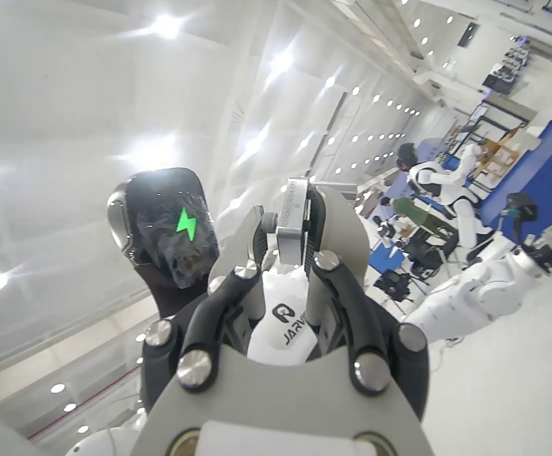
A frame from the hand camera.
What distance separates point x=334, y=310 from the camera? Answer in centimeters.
It's 8.2 centimeters away.

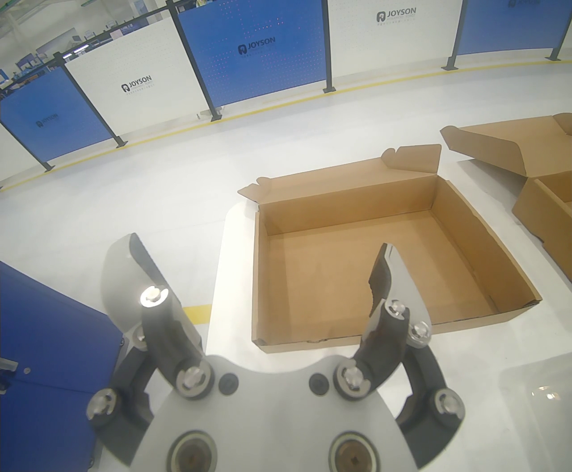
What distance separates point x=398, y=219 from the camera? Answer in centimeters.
It's 38.1 centimeters away.

